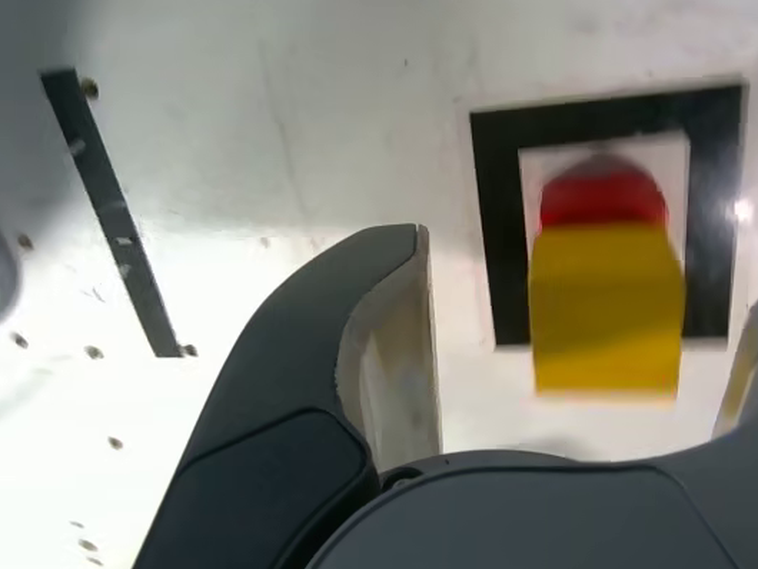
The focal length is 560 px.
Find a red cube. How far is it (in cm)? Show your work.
Pixel: (602, 196)
Endpoints: (541, 194), (661, 189)
Apparent span = sqrt((661 - 541)^2 + (194 - 189)^2) = 120 px
Real span: about 4.1 cm
Depth = focal length * real span / apparent span = 560 * 4.1 / 120 = 19.1 cm
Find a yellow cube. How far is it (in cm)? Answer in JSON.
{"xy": [607, 306], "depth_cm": 15.2}
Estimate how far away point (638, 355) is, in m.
0.156
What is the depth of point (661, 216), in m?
0.178
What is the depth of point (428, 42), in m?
0.208
